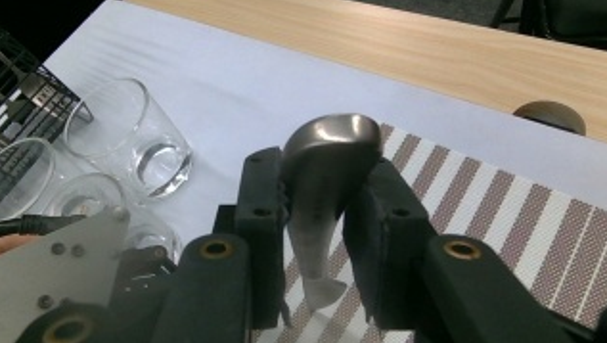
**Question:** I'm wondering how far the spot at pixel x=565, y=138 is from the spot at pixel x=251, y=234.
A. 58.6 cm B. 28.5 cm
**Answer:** B.

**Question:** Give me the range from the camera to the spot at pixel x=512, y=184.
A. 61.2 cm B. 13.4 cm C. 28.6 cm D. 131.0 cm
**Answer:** C.

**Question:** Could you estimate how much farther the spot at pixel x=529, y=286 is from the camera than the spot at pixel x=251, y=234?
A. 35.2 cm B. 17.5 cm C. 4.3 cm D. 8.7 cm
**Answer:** B.

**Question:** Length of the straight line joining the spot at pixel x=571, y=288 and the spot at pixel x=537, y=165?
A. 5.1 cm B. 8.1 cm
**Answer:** B.

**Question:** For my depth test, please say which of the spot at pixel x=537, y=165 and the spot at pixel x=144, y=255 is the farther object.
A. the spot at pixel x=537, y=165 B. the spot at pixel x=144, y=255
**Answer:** A.

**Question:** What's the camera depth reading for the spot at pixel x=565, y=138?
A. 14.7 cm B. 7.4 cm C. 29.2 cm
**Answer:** C.

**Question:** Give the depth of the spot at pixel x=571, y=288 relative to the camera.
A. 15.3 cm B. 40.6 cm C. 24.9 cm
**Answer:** C.

